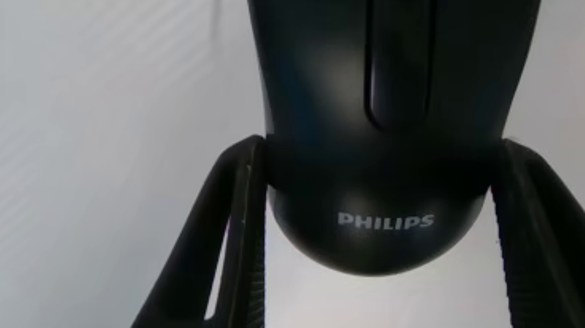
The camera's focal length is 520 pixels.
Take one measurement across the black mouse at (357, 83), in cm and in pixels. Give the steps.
Real span ≈ 5.1 cm
Edge pixels: (263, 83), (517, 83)
Apparent span = 517 − 263 = 254 px
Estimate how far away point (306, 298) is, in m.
0.254
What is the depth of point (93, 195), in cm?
21.8
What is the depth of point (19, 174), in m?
0.212
